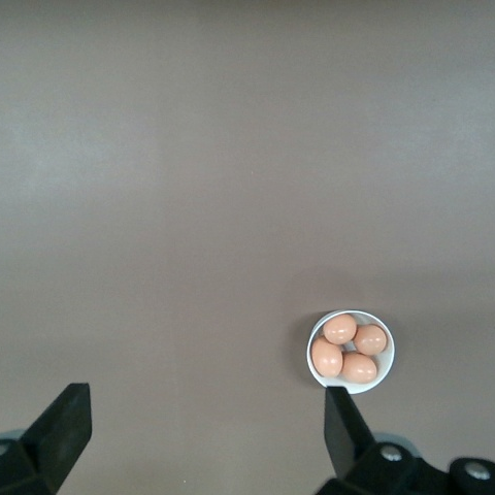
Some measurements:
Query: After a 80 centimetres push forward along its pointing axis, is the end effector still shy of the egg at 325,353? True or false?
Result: false
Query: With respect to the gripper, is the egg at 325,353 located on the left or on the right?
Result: right
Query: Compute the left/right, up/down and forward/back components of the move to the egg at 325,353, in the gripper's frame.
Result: right 13.3 centimetres / down 12.4 centimetres / forward 36.3 centimetres
